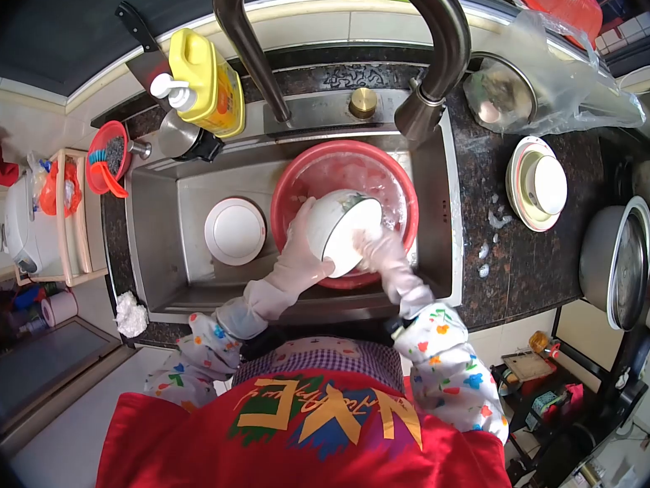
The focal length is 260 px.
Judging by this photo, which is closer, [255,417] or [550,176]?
[255,417]

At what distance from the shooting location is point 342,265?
0.463 metres

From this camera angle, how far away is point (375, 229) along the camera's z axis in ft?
1.515

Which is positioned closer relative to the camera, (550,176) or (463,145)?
(550,176)

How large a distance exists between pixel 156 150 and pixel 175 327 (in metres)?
0.409

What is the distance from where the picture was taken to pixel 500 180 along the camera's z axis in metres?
0.436

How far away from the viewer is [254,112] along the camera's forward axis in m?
0.444

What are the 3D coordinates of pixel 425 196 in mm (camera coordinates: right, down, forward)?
(245, -115, 584)

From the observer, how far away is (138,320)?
484 millimetres

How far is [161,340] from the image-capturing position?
0.516 m

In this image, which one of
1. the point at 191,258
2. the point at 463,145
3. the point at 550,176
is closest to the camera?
the point at 550,176

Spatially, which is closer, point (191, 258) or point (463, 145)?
point (463, 145)

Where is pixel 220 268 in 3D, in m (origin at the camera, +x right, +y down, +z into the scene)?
(-0.302, 0.071, 0.691)

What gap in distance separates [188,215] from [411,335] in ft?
2.178

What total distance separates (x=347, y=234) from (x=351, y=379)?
0.286 metres

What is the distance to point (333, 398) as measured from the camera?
21.6 centimetres

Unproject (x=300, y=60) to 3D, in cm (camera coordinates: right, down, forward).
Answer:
(-9.8, -69.4, 78.6)

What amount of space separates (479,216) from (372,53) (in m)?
0.398

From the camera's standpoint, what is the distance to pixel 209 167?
650mm

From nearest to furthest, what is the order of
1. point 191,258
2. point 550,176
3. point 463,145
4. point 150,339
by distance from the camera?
1. point 550,176
2. point 463,145
3. point 150,339
4. point 191,258

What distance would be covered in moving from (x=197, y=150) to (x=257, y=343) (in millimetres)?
380

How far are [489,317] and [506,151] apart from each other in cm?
37.1

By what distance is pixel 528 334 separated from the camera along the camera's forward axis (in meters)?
1.178
